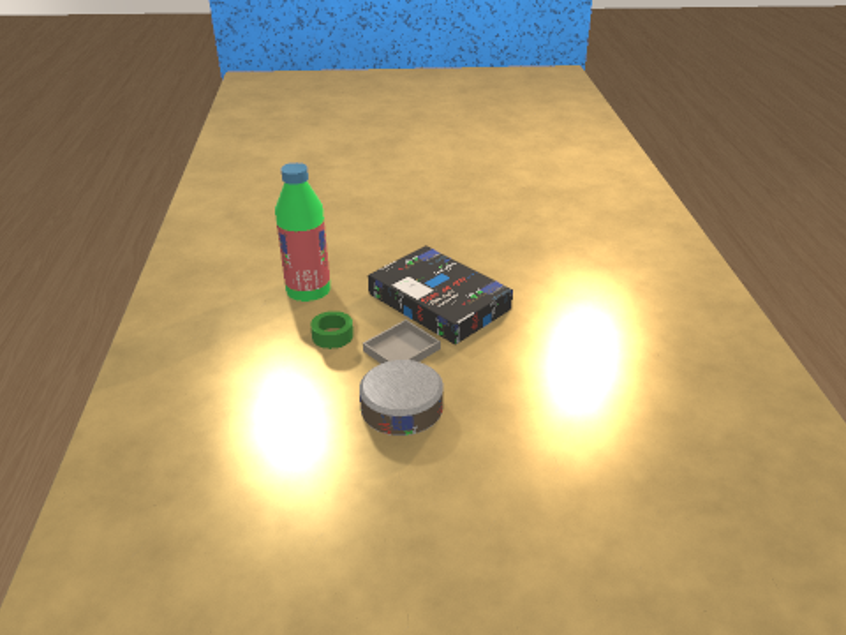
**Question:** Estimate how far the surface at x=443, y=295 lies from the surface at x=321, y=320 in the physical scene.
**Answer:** About 14.5 centimetres.

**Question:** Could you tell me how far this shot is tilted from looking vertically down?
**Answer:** About 54 degrees.

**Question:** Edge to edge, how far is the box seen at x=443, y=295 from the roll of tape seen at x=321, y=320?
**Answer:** About 6.3 centimetres.

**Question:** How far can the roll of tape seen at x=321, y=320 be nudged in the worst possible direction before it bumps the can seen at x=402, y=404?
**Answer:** About 8.6 centimetres.

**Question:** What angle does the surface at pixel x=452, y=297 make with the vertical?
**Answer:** About 90 degrees.

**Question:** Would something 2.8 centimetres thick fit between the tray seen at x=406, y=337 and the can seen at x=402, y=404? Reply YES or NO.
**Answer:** NO.

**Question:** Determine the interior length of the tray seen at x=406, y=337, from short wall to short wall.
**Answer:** About 6.2 centimetres.

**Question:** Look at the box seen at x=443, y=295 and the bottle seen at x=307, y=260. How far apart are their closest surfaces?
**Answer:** About 5.1 centimetres.

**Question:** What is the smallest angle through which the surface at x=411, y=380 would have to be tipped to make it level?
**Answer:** About 0 degrees.

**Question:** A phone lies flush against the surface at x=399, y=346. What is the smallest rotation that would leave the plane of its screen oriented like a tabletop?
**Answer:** About 0 degrees.

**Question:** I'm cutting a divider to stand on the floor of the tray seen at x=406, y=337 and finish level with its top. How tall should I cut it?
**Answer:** About 1.0 centimetres.

